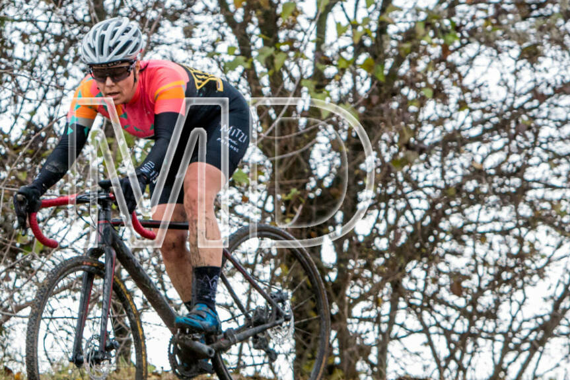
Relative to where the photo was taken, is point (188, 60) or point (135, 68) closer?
point (135, 68)

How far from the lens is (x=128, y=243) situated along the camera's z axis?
9.29 meters

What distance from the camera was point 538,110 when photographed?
56.3 ft

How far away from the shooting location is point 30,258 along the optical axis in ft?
43.6

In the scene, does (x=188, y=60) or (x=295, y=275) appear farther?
(x=188, y=60)

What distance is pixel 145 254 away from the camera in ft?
46.2

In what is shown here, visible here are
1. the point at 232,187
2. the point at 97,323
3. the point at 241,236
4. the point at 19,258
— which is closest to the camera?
the point at 97,323

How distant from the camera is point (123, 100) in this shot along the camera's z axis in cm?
879

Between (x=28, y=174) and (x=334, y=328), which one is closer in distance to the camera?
(x=28, y=174)

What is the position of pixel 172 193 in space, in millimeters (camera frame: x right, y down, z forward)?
(-575, 20, 9189)

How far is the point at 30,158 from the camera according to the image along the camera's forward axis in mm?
13814

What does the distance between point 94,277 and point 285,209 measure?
26.6 ft

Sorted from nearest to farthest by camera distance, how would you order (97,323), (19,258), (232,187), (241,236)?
(97,323) < (241,236) < (19,258) < (232,187)

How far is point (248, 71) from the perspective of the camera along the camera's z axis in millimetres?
16582

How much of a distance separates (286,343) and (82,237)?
300 cm

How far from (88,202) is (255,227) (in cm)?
260

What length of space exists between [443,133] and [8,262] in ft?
17.3

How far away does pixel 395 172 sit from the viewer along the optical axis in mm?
16905

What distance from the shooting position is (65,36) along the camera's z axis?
1525cm

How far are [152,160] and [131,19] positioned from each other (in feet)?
23.3

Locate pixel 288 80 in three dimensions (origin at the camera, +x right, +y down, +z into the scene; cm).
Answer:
(4, -99, 1628)

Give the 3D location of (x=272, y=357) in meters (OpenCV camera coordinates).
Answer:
(-0.07, 1.00, 10.75)

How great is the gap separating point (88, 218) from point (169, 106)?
4.81 m
